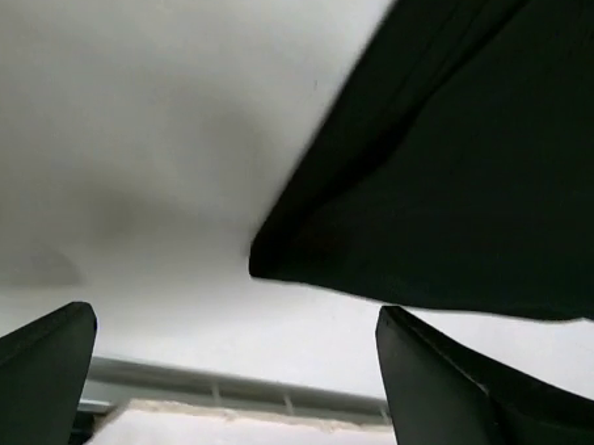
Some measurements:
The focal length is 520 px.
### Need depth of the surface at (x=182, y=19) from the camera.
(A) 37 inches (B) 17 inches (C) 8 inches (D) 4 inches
(D) 4 inches

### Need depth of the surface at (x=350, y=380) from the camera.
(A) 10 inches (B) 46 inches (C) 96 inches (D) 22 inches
(A) 10 inches

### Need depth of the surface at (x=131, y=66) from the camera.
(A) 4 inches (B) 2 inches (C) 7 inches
(A) 4 inches

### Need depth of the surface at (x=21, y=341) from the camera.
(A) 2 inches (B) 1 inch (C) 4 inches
(C) 4 inches

